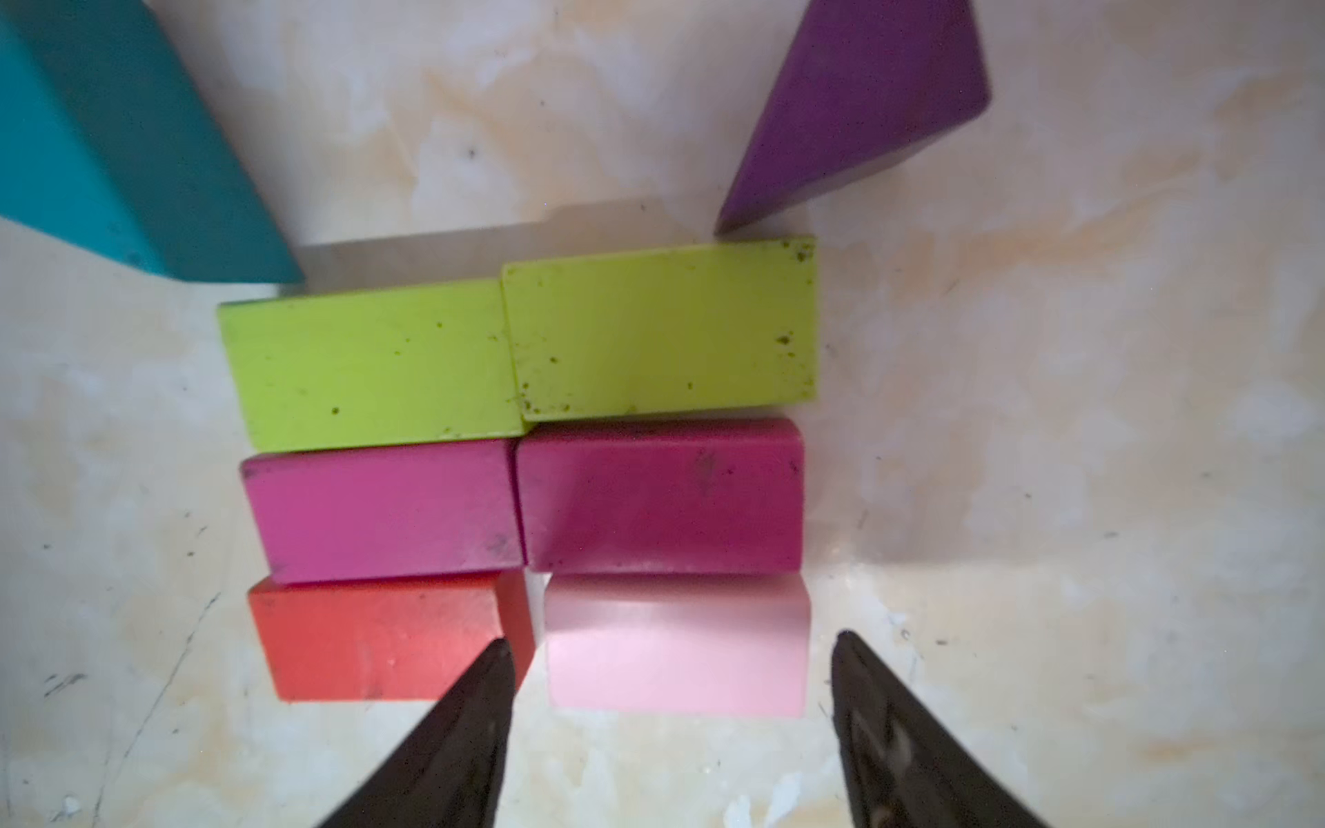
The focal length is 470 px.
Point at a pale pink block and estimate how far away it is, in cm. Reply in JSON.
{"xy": [655, 642], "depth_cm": 10.6}
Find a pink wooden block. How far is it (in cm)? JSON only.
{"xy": [683, 495], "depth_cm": 9.7}
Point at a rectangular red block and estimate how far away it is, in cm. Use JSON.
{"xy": [379, 639], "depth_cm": 10.9}
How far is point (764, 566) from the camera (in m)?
0.10
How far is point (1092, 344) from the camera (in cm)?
10.1
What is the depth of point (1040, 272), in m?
0.10
